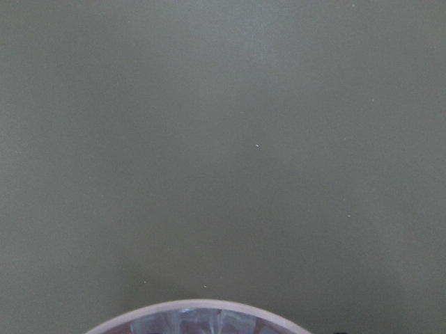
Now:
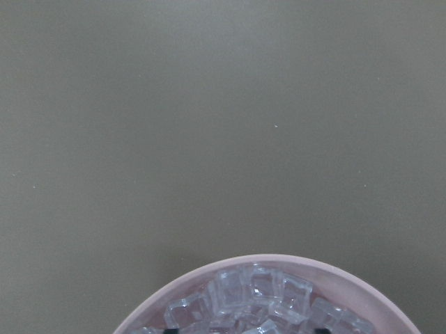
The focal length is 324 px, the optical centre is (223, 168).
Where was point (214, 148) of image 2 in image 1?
[189, 164]
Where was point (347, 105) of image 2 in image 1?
[336, 126]
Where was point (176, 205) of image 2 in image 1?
[143, 223]
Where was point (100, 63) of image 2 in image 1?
[77, 68]
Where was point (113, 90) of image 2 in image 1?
[88, 96]
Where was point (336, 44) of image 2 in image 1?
[331, 59]
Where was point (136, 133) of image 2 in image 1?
[108, 144]
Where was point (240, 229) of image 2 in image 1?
[208, 254]
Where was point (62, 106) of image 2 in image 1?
[34, 110]
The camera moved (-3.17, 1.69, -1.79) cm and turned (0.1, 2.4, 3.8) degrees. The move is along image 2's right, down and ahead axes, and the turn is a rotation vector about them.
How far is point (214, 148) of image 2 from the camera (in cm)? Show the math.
Match in image 1: (189, 164)
Lens distortion: small
With the camera's turn undone = (189, 164) rotated by (-0.1, -2.4, -3.8) degrees = (175, 167)
Shift in x = 175 − 214 = -39 px
Pixels from centre = 175 − 223 = -48 px
Depth = (focal length × move right − pixels from centre × move ahead) / shift = (324 × (-3.17) − (-48) × (-1.79)) / (-39) = (-1027.08 − 85.92) / (-39) = -1113 / (-39) = 28.5 cm
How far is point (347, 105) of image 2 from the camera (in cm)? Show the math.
Match in image 1: (336, 126)
Lens distortion: small
With the camera's turn undone = (336, 126) rotated by (-0.1, -2.4, -3.8) degrees = (318, 120)
Shift in x = 318 − 347 = -29 px
Pixels from centre = 318 − 223 = 95 px
Depth = (focal length × move right − pixels from centre × move ahead) / shift = (324 × (-3.17) − 95 × (-1.79)) / (-29) = (-1027.08 − (-170.05)) / (-29) = -857.03 / (-29) = 29.6 cm
